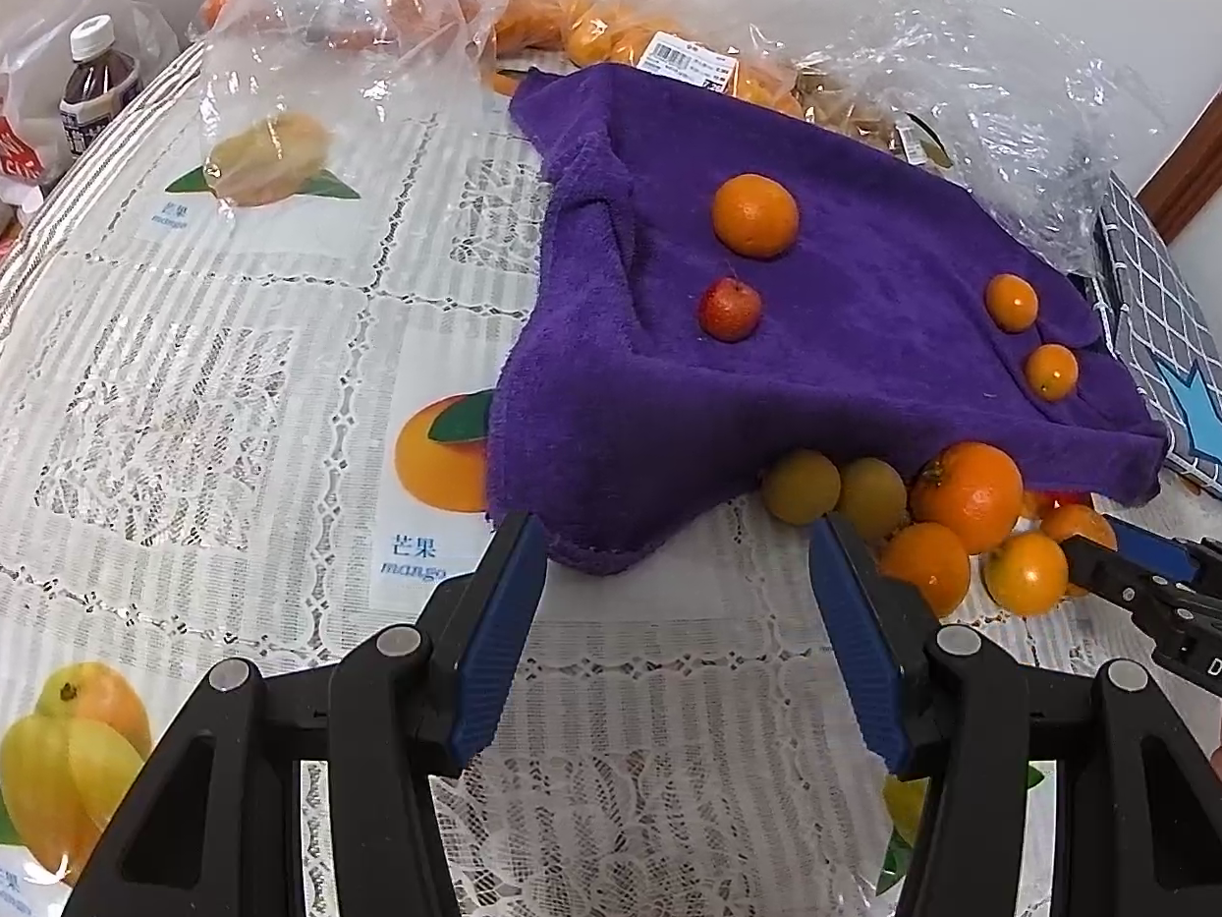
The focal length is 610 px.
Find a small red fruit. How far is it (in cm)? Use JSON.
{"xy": [728, 311], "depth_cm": 21.9}
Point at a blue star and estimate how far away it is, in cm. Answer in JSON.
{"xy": [1192, 394], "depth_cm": 38.6}
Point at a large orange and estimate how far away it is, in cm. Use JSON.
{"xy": [969, 487], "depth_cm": 19.0}
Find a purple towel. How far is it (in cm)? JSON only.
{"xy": [630, 422], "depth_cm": 15.8}
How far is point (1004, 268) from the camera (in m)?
0.370
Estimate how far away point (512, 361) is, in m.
0.178
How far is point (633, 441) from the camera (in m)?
0.157
